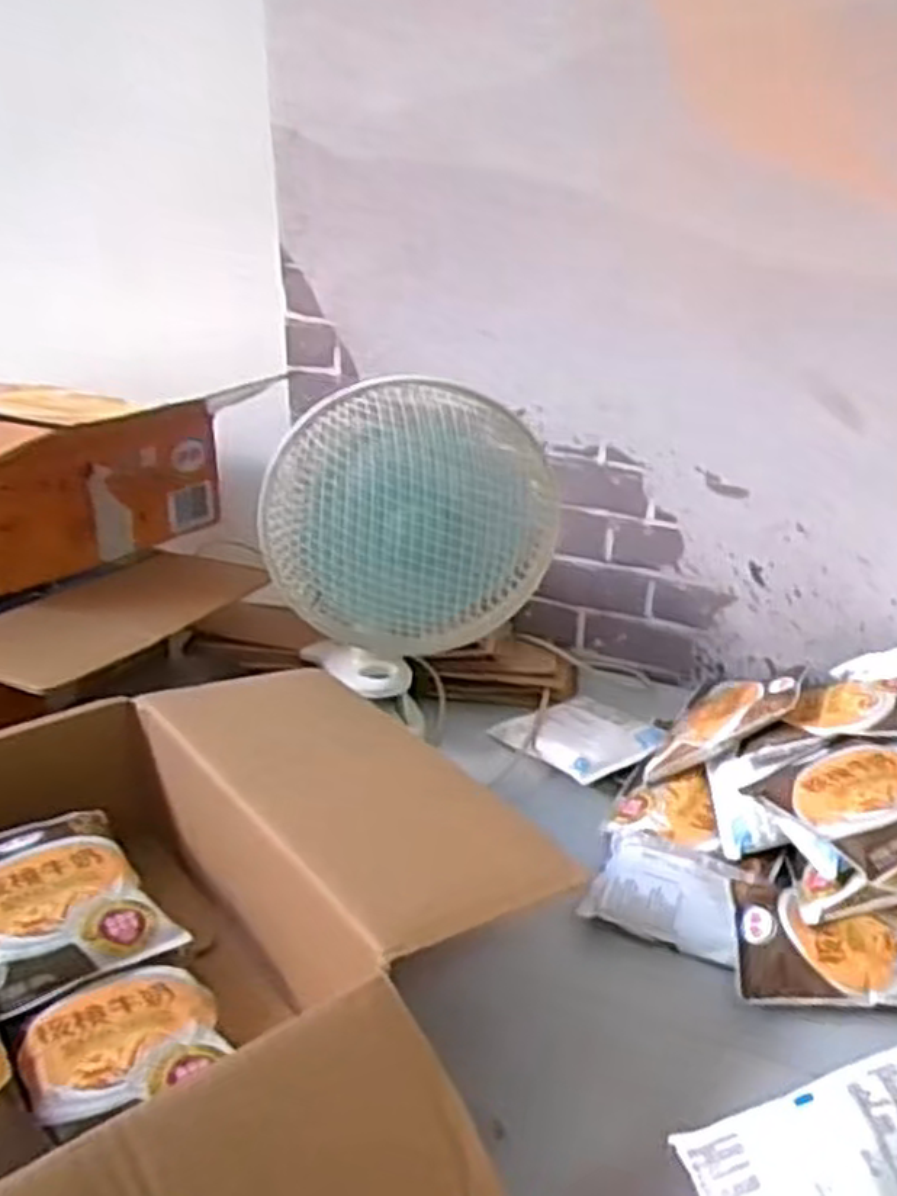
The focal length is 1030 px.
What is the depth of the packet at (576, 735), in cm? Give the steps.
Edge pixels: (488, 731), (664, 735)
Actual size: about 14.4 cm
Apparent size = sqrt((664 - 488)^2 + (735 - 731)^2) = 176 px
Depth = focal length * actual size / apparent size = 1030 * 14.4 / 176 = 84.3 cm
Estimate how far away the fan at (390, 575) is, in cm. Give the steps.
Edge pixels: (525, 423), (318, 667)
Actual size: about 24.4 cm
Apparent size = sqrt((525 - 318)^2 + (667 - 423)^2) = 320 px
Depth = focal length * actual size / apparent size = 1030 * 24.4 / 320 = 78.5 cm
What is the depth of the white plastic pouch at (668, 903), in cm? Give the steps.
Edge pixels: (579, 907), (736, 960)
Actual size: about 10.7 cm
Apparent size = sqrt((736 - 579)^2 + (960 - 907)^2) = 166 px
Depth = focal length * actual size / apparent size = 1030 * 10.7 / 166 = 66.4 cm
